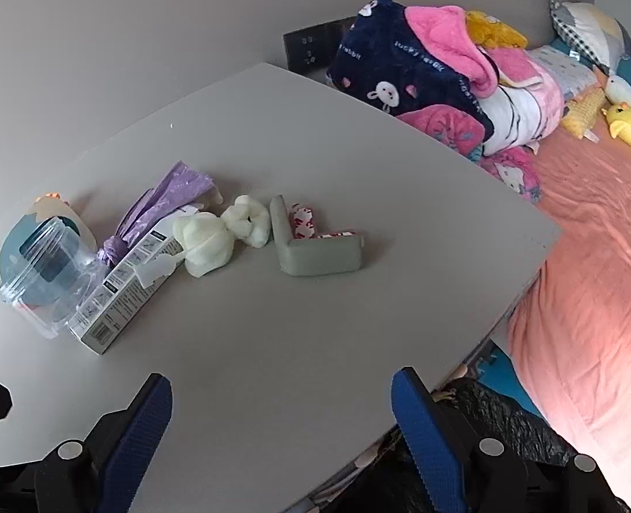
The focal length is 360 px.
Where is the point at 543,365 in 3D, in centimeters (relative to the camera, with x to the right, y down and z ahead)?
(54.9, 24.1, 69.1)

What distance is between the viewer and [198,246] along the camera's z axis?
0.25 meters

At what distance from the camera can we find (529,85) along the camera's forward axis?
59.7 centimetres

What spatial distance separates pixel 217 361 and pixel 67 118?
1.298ft

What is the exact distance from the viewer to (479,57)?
41.7 cm

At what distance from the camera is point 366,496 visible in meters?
0.35

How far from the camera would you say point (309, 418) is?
200mm

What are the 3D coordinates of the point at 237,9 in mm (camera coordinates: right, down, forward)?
(-104, -370, 428)

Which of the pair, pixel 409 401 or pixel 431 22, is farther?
pixel 431 22

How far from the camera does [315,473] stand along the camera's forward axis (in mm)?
179

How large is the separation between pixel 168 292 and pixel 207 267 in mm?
40

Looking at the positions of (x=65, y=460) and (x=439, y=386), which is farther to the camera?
(x=439, y=386)

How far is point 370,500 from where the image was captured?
0.35 metres

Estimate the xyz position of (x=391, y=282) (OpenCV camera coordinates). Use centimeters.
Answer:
(5.5, 1.8, 25.3)

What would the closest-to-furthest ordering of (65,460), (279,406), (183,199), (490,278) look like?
(65,460), (279,406), (490,278), (183,199)

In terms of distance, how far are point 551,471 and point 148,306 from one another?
27.1cm

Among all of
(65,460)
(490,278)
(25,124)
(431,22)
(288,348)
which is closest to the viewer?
(65,460)

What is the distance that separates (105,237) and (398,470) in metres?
0.41

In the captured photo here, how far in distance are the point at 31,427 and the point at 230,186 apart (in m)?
0.28

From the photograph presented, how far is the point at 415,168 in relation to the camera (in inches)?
12.90

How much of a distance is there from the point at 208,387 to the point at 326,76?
1.903 ft

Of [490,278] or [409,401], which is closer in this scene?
[409,401]

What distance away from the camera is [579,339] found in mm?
579
